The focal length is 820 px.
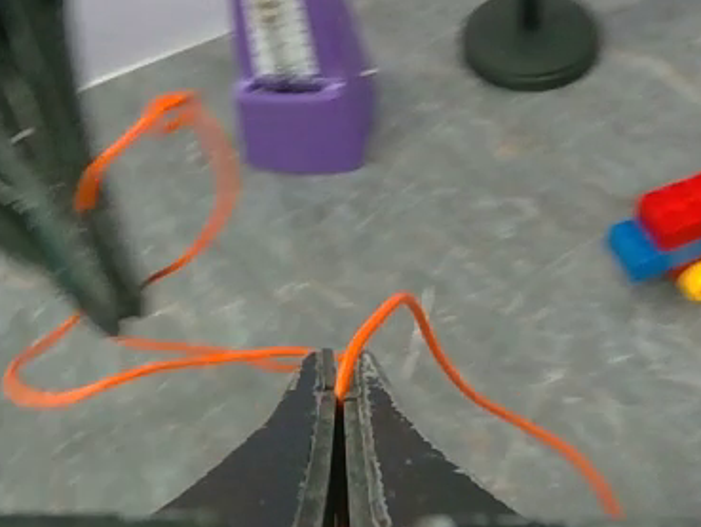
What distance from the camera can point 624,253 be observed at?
0.49 meters

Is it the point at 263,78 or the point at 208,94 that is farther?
the point at 208,94

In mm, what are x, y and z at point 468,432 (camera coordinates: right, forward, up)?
(69, 480, -99)

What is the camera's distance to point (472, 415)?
1.595ft

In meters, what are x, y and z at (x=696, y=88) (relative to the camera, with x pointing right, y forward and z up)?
(0.263, 0.624, 0.133)

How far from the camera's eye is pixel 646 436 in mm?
463

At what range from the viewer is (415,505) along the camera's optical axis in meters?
0.08

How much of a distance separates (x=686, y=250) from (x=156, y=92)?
456mm

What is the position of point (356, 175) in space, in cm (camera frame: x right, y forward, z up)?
(0.4, 61.8, 6.5)

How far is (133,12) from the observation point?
2.551 ft

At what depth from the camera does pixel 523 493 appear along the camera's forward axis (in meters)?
0.45

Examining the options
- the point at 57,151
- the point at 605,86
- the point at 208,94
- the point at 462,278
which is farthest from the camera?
the point at 208,94

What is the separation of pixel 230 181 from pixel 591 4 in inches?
13.51

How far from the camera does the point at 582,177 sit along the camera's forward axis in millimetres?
586

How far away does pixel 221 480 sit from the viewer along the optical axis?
0.290ft

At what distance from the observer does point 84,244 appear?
201 mm

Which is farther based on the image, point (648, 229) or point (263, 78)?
point (263, 78)

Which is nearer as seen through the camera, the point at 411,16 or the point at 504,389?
the point at 504,389

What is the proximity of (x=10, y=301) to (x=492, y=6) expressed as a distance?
45.1cm

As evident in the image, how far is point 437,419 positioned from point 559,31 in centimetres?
34.9

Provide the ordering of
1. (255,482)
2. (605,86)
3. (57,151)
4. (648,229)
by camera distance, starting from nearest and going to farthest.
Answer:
1. (255,482)
2. (57,151)
3. (648,229)
4. (605,86)

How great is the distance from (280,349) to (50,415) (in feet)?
0.51

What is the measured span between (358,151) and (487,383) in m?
0.21
